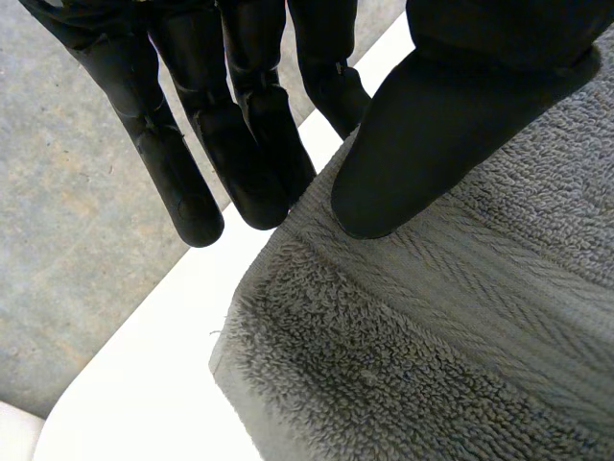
Give the depth of pixel 14,396 relative to the camera.
Roughly 501 millimeters from the viewpoint.

How far is pixel 94,176 from me, looking through this camera?
It's roughly 495 millimeters from the lens.

Estimate the distance between the camera and pixel 34,304.
About 491 millimeters.

Depth ordering question: pixel 383,25 in front of pixel 11,213 relative to the camera? Answer yes or no.
No

Find the distance between pixel 114,409 and the camera.
That's 391 millimeters.

Checking: how far is pixel 14,115 from my camera right now?
449 millimeters.

